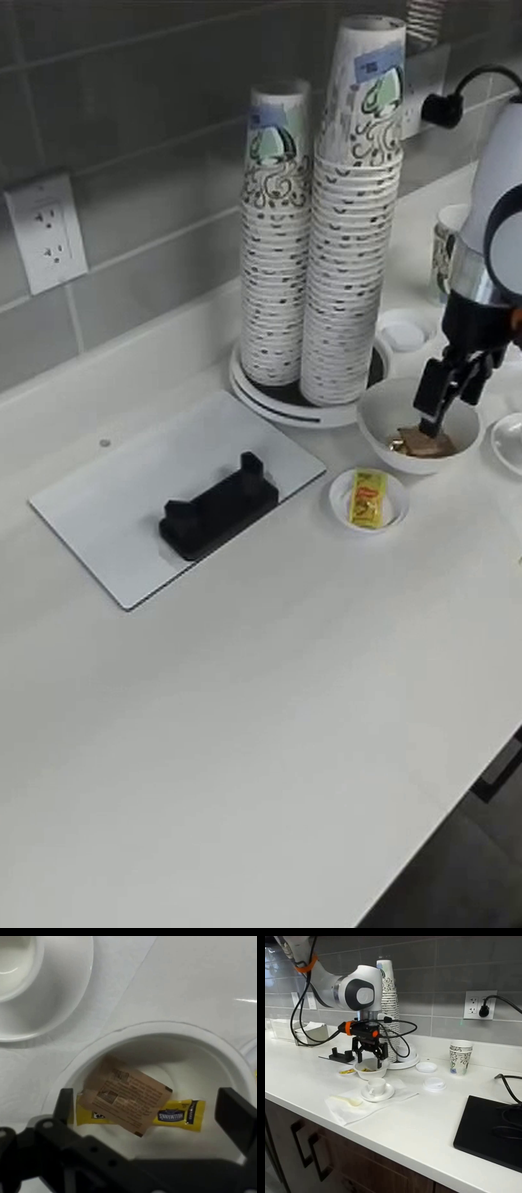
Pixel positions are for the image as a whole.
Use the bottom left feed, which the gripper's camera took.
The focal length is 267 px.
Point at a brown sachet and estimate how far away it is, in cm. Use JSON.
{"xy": [130, 1095], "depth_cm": 21.7}
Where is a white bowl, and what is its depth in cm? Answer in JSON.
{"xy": [197, 1055], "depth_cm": 20.0}
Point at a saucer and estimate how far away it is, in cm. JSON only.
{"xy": [58, 992], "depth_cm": 19.0}
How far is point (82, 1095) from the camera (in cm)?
21.9
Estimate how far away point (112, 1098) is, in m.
0.218
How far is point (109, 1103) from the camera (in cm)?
22.0
